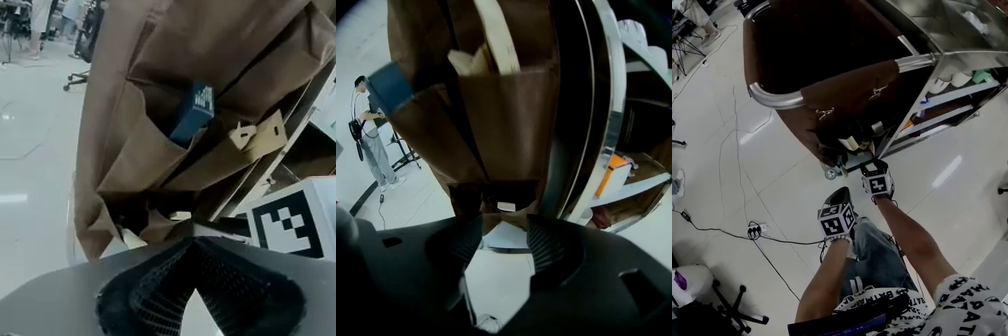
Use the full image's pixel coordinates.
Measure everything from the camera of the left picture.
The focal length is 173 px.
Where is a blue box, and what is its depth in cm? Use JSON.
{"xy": [191, 113], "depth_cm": 13.1}
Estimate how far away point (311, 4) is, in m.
0.117
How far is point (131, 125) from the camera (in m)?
0.172
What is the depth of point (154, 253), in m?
0.081
